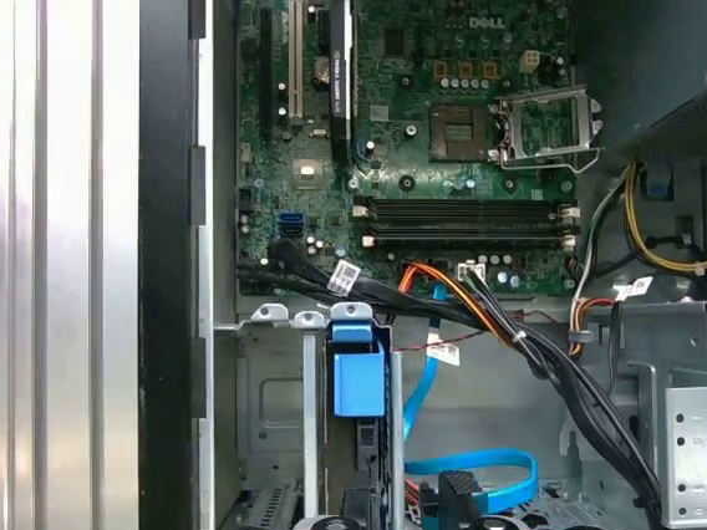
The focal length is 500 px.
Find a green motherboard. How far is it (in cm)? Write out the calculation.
Location: (374, 127)
Edges: (240, 148), (552, 148)
Span in pixels = 552 - 240 = 312 px
Real span ≈ 21.7 cm
Depth = focal length × real span / span in pixels = 500 × 21.7 / 312 = 34.8 cm
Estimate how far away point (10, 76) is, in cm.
35.8
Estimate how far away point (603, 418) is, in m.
0.268
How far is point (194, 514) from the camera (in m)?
0.190
